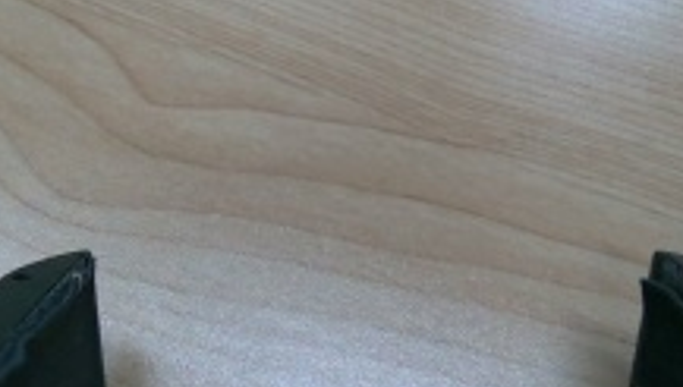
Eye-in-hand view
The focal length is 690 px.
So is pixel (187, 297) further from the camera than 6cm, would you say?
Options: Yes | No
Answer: Yes
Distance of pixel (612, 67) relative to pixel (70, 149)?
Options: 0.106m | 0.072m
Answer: 0.106m
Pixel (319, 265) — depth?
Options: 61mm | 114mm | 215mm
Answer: 114mm
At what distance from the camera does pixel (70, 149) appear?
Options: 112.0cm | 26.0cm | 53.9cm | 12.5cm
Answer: 12.5cm
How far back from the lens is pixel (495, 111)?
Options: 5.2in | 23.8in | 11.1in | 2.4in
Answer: 5.2in
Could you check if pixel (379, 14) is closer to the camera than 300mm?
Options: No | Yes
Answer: Yes
